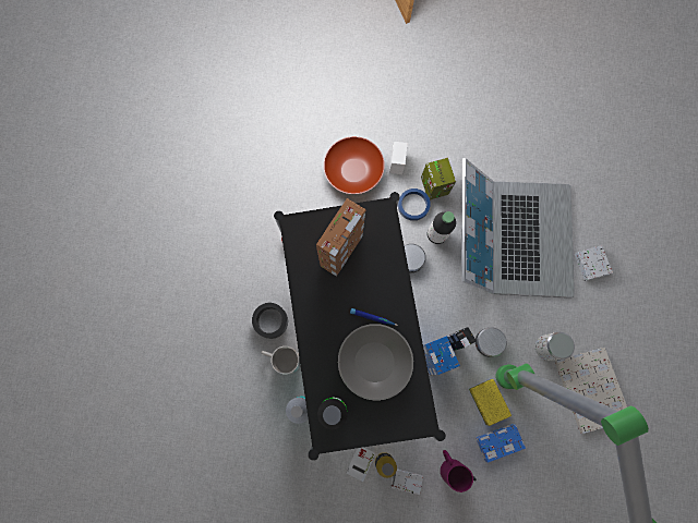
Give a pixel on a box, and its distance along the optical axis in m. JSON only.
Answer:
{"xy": [341, 236], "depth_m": 0.951}

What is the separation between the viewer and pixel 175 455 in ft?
5.380

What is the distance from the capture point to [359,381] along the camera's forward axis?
3.534 feet

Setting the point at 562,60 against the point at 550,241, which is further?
the point at 562,60

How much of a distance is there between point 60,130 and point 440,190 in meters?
1.243

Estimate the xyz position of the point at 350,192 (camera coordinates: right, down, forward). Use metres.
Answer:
(0.004, -0.212, 1.767)

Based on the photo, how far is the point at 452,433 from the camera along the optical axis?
65.45 inches

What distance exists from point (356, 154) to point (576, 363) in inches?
35.31

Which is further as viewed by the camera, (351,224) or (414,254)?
(414,254)

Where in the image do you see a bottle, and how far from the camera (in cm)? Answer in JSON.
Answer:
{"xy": [297, 410], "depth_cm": 147.5}

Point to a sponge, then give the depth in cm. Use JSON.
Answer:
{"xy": [490, 402], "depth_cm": 164.9}

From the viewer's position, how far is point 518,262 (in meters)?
1.751

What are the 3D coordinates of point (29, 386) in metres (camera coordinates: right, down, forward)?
(-0.959, 0.376, 1.674)

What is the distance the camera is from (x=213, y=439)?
5.415 ft

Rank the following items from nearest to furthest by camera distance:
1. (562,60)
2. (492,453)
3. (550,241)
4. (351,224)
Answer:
1. (351,224)
2. (492,453)
3. (550,241)
4. (562,60)

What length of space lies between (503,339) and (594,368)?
26.8 cm

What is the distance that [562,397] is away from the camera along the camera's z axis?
128.9 cm

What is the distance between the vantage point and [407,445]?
165.4 centimetres

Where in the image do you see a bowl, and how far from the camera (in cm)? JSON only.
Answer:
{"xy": [353, 165], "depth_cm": 181.7}

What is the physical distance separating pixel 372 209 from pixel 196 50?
110.7 cm

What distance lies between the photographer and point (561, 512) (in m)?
1.624
